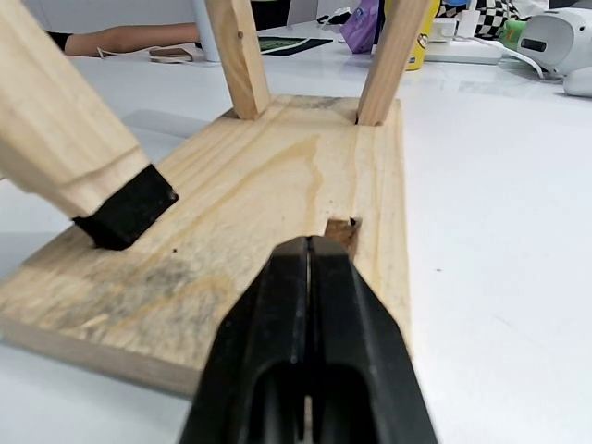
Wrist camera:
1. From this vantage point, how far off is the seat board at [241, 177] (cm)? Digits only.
15.5
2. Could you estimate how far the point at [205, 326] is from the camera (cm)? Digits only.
8.9
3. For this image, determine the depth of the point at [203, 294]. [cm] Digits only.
9.7
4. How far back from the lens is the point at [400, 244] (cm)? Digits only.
11.4
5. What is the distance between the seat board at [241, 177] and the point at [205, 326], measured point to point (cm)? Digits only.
9.0
